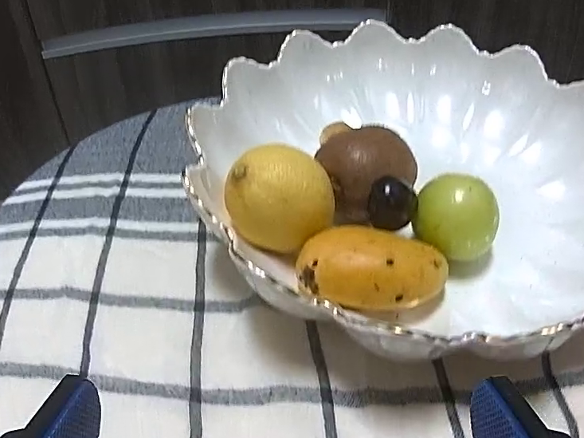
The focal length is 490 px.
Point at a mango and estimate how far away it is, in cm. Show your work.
Position in the image: (370, 269)
Edges: (300, 251), (443, 291)
Span in pixels = √((443 - 300)² + (291 - 251)²) = 148 px
Real span ≈ 7.2 cm
Distance from the camera = focal length × real span / span in pixels = 490 × 7.2 / 148 = 23.8 cm
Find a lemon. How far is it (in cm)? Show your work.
Position in the image: (280, 198)
Edges: (237, 158), (314, 235)
Span in pixels = √((314 - 237)² + (235 - 158)²) = 109 px
Real span ≈ 5.2 cm
Distance from the camera = focal length × real span / span in pixels = 490 × 5.2 / 109 = 23.4 cm
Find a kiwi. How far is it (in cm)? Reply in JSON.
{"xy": [366, 170], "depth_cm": 26.1}
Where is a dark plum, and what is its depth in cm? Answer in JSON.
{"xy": [392, 202], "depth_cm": 24.2}
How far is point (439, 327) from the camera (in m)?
0.235
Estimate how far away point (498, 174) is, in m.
0.327
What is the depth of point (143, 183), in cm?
34.2
